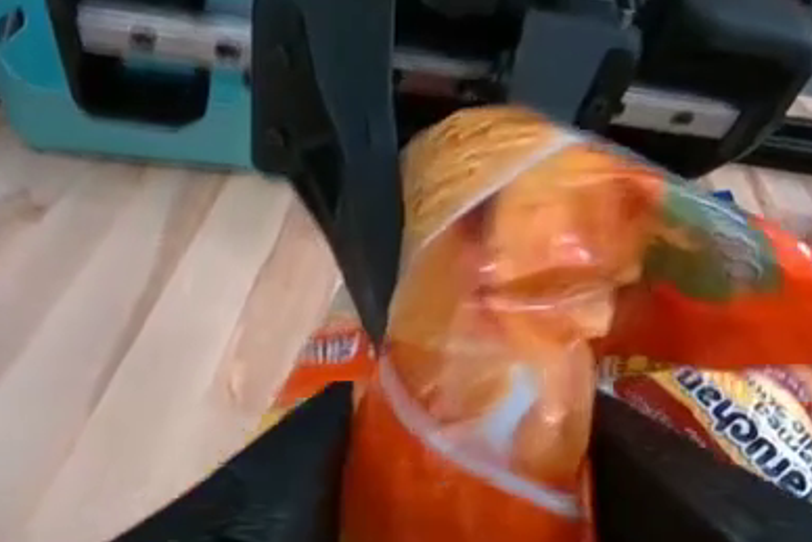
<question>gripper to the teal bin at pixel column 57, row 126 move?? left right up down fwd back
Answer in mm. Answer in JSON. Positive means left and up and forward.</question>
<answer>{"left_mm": 232, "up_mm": 10, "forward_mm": 349}</answer>
